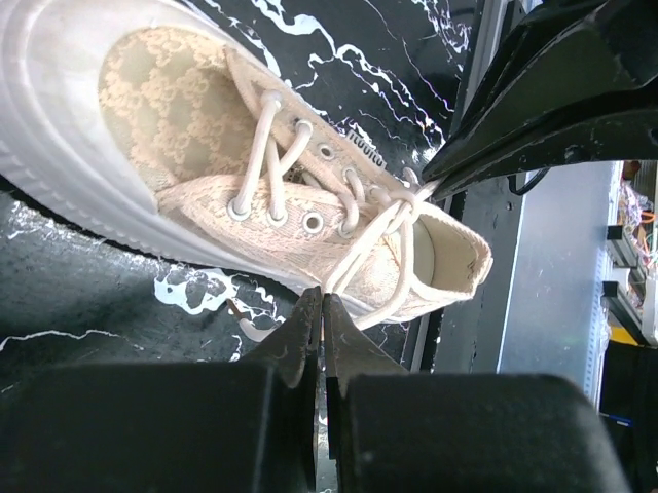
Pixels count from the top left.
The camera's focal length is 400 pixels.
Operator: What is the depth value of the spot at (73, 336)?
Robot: 16.2 cm
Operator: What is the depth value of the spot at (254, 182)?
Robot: 15.2 cm
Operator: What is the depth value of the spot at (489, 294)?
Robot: 40.9 cm
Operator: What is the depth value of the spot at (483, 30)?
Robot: 41.2 cm
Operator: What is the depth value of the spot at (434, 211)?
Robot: 21.4 cm
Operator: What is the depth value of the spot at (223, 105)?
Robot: 17.2 cm
